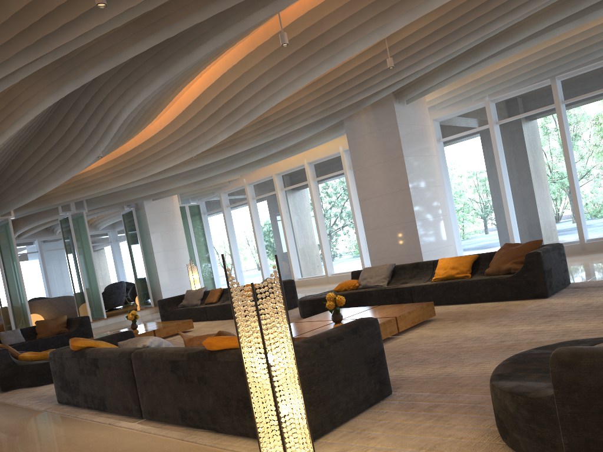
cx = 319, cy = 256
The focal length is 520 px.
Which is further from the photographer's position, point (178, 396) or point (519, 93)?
point (519, 93)

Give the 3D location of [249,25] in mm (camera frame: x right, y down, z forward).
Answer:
(-720, -2384, 5398)

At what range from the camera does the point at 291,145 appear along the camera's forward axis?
1290 cm

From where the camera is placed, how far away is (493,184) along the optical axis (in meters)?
11.6

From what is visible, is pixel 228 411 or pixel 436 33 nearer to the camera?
pixel 228 411

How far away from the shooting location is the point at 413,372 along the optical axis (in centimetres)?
415

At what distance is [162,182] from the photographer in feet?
47.8

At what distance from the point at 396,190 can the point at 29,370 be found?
6.81 metres

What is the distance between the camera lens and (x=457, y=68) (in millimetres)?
8546

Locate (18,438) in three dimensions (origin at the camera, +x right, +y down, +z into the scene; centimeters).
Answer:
(-259, 157, 450)

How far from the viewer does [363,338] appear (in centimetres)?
348

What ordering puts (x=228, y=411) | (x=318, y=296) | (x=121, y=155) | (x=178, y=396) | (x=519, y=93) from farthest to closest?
1. (x=121, y=155)
2. (x=519, y=93)
3. (x=318, y=296)
4. (x=178, y=396)
5. (x=228, y=411)

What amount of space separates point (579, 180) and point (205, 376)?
30.6 ft

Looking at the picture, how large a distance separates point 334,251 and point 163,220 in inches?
230

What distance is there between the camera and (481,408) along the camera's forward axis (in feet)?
10.2

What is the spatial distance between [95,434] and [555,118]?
10021mm

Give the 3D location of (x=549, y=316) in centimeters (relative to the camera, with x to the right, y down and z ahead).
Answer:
(230, 60, 523)

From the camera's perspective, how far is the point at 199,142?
413 inches

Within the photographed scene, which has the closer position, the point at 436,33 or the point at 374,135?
the point at 436,33

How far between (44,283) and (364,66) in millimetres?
17954

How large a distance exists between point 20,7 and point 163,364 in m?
3.51

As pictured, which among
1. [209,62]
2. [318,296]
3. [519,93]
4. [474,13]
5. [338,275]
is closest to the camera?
[474,13]

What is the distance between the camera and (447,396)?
3.43 metres
